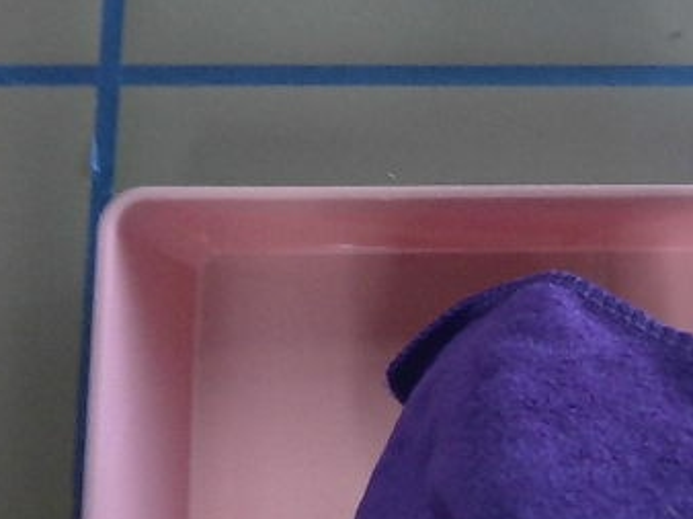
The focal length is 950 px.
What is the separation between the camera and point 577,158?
426mm

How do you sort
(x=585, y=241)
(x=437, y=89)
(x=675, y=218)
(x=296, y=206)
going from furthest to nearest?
(x=437, y=89) > (x=585, y=241) > (x=675, y=218) > (x=296, y=206)

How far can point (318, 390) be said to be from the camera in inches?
16.42

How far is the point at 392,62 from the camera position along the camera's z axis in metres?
0.436

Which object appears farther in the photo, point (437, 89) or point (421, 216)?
point (437, 89)

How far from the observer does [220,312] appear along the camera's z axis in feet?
1.391

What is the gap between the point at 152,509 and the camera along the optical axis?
374 millimetres

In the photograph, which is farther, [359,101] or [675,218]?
[359,101]

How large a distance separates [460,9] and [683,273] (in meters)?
0.160

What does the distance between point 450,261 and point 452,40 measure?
0.105 metres

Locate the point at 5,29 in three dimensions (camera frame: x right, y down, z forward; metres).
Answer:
(-0.154, -0.105, 0.450)

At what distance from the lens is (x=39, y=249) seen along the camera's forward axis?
438 millimetres

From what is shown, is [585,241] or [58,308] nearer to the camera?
[585,241]

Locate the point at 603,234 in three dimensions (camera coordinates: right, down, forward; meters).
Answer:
(0.109, -0.010, 0.393)

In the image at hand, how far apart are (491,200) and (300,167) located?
12.9 centimetres

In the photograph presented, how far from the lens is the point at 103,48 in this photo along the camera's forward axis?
0.446 metres

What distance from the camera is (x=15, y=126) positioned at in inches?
17.49

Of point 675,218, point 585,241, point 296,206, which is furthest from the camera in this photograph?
point 585,241

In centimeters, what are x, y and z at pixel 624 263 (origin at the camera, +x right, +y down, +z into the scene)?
(12.4, 0.2, 41.3)

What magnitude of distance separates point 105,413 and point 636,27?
28.6 centimetres

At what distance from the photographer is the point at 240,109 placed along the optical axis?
0.438m

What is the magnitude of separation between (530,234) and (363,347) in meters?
0.088

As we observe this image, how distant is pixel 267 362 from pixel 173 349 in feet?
0.142
